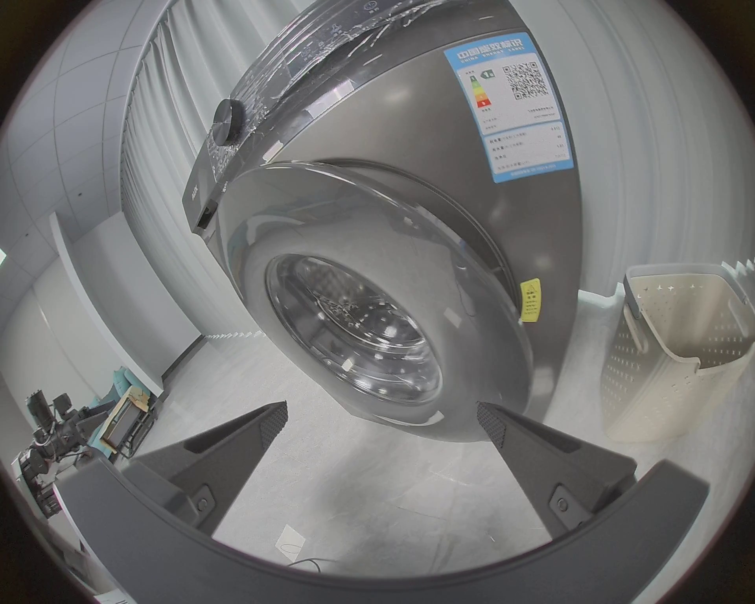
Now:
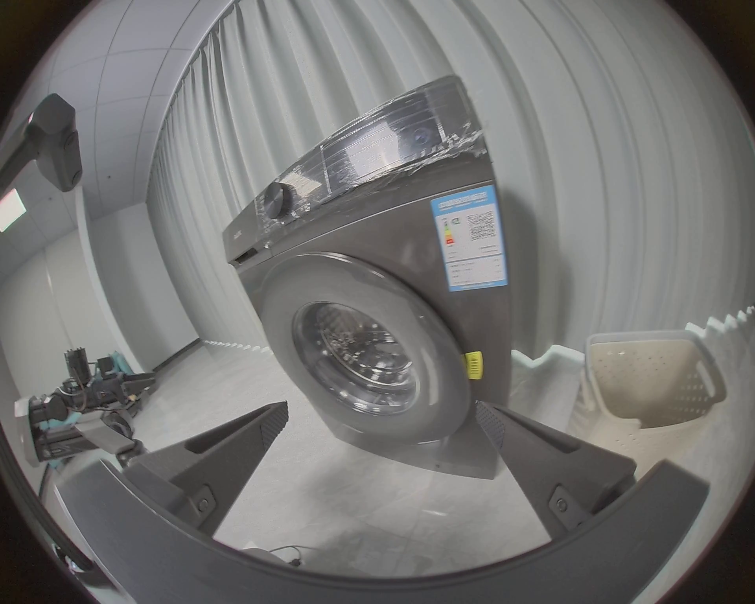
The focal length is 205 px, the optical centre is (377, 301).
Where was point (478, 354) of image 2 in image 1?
[536, 283]
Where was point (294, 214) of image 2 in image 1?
[248, 128]
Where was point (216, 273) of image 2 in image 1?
[202, 263]
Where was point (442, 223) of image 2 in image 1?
[468, 79]
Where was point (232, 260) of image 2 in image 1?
[195, 228]
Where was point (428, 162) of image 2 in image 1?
[433, 5]
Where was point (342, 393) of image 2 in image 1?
[345, 366]
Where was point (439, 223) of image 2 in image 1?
[462, 79]
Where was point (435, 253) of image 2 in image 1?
[462, 125]
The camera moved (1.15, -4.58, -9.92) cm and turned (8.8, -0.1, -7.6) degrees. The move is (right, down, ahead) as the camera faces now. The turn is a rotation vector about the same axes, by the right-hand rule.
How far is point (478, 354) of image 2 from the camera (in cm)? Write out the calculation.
Same point in image 1: (536, 283)
Lens distortion: too large to triangulate
Depth ≈ 26.5 cm
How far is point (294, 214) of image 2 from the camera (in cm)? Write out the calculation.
Same point in image 1: (248, 128)
Lens distortion: too large to triangulate
Depth ≈ 28.5 cm
